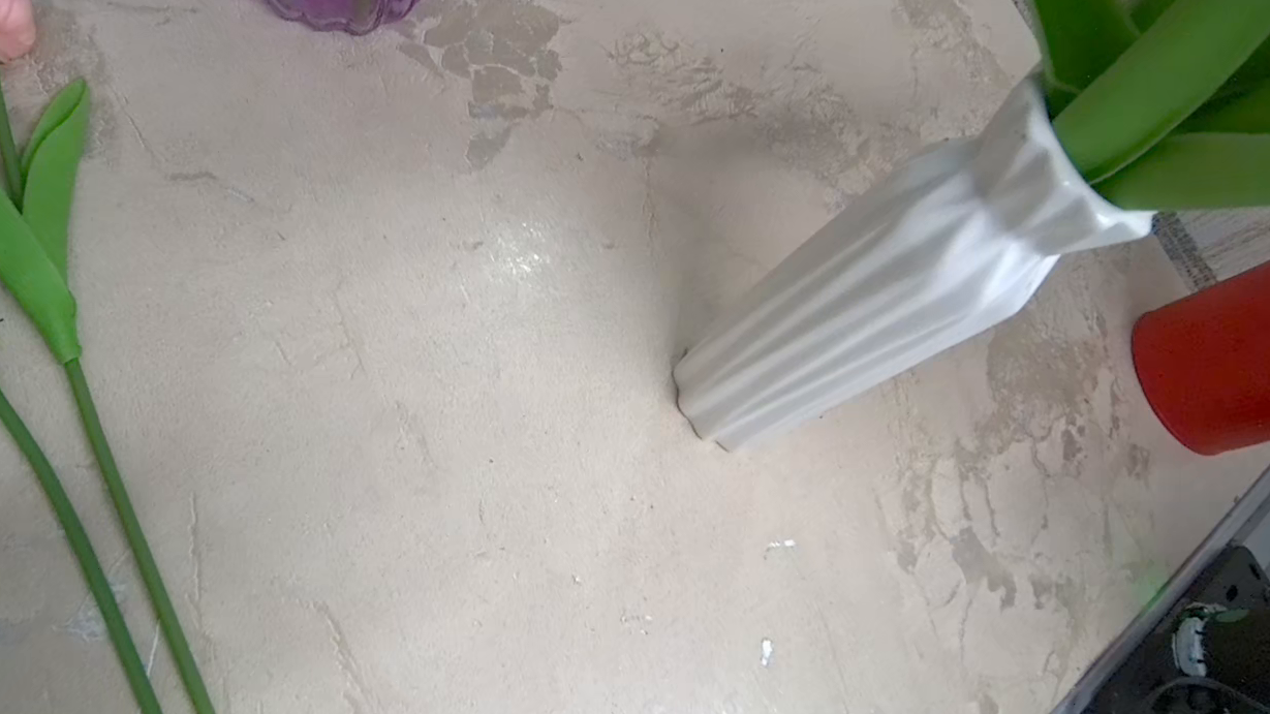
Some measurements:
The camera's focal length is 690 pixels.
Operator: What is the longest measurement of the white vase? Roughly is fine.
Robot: 177 mm
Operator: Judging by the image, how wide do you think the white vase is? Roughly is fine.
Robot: 55 mm
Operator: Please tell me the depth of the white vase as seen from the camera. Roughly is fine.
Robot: 213 mm
